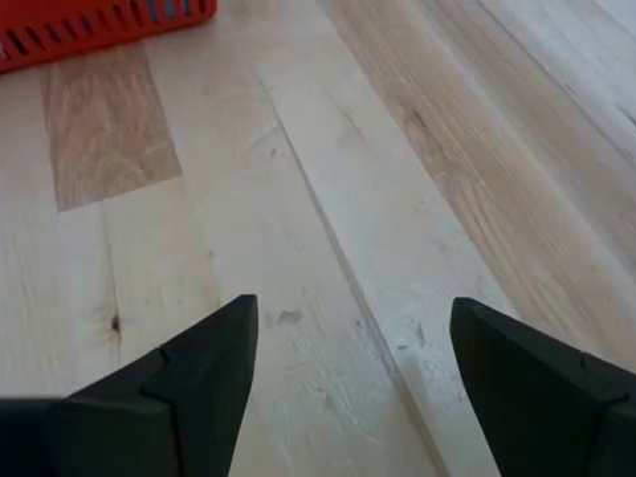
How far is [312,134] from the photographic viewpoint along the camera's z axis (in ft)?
0.570

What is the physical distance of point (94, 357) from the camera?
131 millimetres

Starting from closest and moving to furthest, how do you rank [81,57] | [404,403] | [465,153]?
[404,403]
[465,153]
[81,57]

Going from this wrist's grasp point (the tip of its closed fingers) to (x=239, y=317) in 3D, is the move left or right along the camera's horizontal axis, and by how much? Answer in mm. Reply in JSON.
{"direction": "left", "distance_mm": 27}

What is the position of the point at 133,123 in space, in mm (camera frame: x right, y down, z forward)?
(-75, -47, 175)

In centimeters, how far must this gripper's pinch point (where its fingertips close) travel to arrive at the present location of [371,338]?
2.9

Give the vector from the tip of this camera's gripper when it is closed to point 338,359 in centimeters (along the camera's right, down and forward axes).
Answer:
(-0.4, 1.8, 2.2)

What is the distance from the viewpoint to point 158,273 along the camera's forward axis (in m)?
0.144

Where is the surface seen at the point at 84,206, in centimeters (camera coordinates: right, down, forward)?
(-8.5, -1.2, 15.6)

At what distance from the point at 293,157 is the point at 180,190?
0.044 meters

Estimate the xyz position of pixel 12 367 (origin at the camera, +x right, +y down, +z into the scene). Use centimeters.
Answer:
(-9.3, 3.9, 12.9)

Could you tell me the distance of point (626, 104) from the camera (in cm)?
18.4

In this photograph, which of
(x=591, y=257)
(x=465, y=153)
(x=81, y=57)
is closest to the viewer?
(x=591, y=257)

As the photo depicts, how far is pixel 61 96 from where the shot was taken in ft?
0.598

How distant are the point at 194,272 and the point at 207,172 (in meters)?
0.041

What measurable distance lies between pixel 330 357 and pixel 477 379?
0.166 feet

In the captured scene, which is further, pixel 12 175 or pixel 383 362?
pixel 12 175

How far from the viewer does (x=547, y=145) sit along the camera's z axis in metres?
0.173

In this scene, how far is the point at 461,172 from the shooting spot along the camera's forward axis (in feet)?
0.543

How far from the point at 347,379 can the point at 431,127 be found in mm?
106

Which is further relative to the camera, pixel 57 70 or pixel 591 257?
pixel 57 70

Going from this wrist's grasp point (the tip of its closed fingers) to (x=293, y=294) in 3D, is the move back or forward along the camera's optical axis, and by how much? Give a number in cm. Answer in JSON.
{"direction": "forward", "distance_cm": 3.2}

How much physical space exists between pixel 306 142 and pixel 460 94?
7.1cm

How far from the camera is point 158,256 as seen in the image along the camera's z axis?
14.7 cm

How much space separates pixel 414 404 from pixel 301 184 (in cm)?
8.5

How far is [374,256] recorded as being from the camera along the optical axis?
0.487ft
